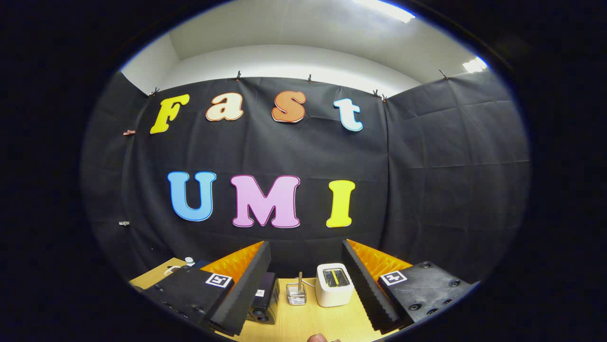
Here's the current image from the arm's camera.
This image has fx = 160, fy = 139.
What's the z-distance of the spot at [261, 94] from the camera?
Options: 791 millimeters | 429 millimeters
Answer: 791 millimeters
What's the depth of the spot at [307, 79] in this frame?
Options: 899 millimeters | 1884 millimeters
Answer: 899 millimeters
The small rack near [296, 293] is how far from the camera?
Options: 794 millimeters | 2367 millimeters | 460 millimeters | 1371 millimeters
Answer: 460 millimeters
